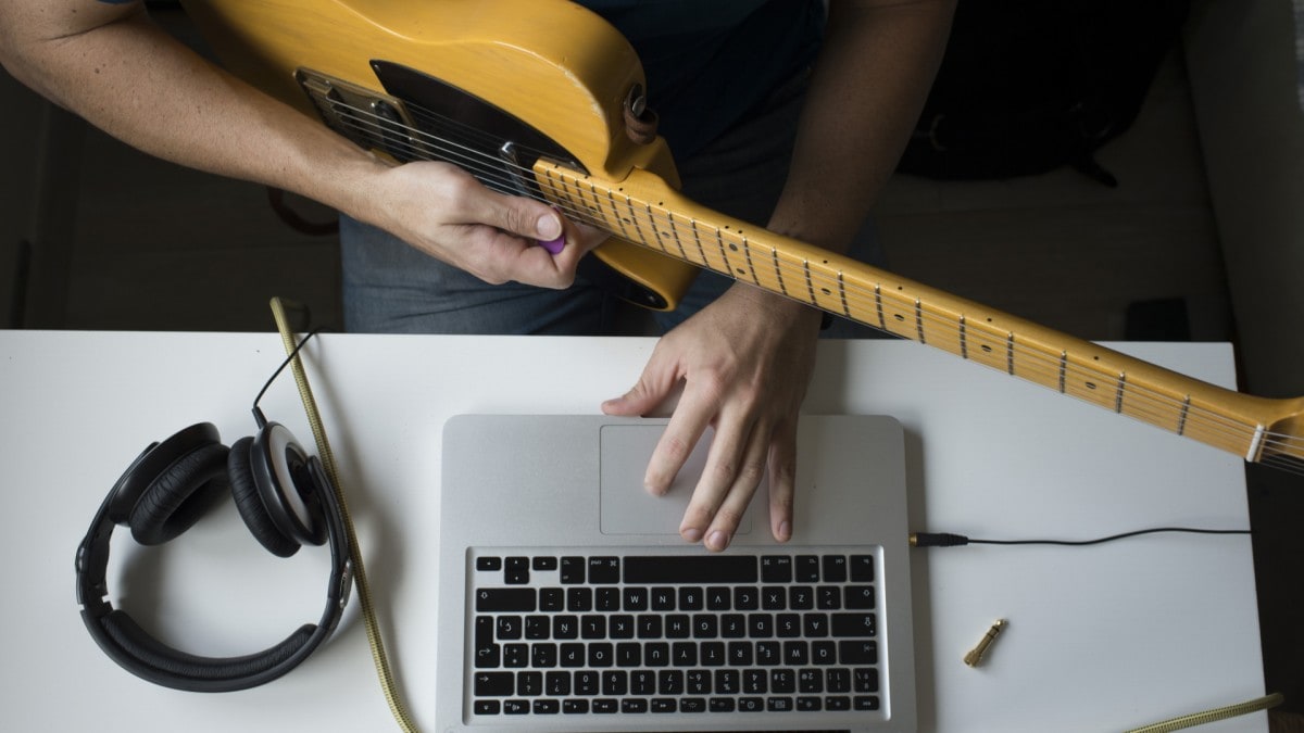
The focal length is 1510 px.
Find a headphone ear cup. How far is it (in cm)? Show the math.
Location: (254, 503)
Opposite edges: (230, 446), (279, 556)
Size in the image = sqrt((279 - 230)**2 + (556 - 446)**2) = 120 px
Actual size ~ 8.0 cm
Distance = focal length * actual size / size in the image = 1510 * 8.0 / 120 = 100.7 cm
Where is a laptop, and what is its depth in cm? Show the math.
Location: (663, 598)
Opposite edges: (439, 568), (908, 603)
Size in the image = sqrt((908 - 439)**2 + (603 - 568)**2) = 470 px
Actual size ~ 32.9 cm
Distance = focal length * actual size / size in the image = 1510 * 32.9 / 470 = 105.7 cm
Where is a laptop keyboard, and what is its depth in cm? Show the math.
Location: (673, 633)
Opposite edges: (469, 636), (876, 629)
Size in the image = sqrt((876 - 469)**2 + (636 - 629)**2) = 407 px
Actual size ~ 28.3 cm
Distance = focal length * actual size / size in the image = 1510 * 28.3 / 407 = 105.0 cm
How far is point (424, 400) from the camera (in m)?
1.097
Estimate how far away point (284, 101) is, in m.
1.167
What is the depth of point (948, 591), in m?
1.079
